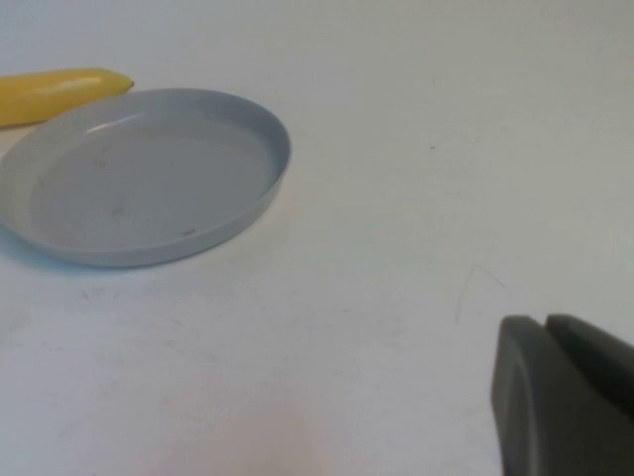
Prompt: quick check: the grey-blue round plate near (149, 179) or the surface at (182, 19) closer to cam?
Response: The grey-blue round plate near (149, 179)

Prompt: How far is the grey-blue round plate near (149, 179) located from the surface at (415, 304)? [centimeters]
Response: 19.0 cm

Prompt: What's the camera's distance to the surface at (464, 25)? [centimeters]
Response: 57.4 cm

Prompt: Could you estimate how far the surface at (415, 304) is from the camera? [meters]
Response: 0.305 m

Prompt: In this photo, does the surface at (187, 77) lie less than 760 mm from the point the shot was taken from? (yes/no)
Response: Yes

